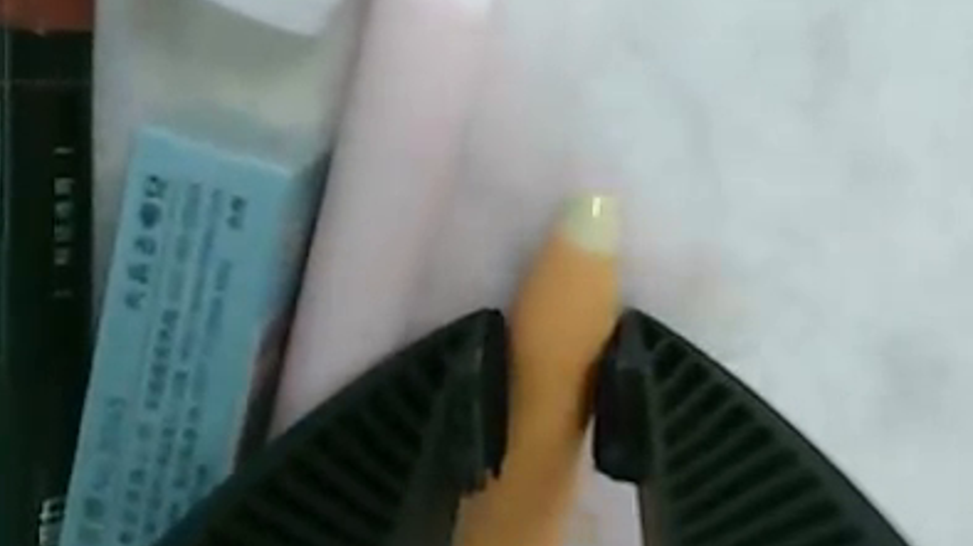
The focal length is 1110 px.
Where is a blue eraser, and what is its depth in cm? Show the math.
Position in the image: (169, 322)
Edge pixels: (91, 371), (252, 402)
Size in pixels = sqrt((252 - 91)^2 + (402 - 371)^2) = 164 px
Real size: about 1.9 cm
Depth = focal length * real size / size in pixels = 1110 * 1.9 / 164 = 12.9 cm
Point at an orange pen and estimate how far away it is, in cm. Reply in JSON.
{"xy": [539, 421], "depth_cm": 13.2}
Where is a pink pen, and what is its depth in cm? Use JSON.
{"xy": [403, 151], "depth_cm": 13.3}
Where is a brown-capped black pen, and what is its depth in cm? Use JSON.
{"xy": [33, 198], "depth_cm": 13.1}
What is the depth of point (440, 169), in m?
0.137
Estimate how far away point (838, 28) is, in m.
0.142
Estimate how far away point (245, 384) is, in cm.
13.0
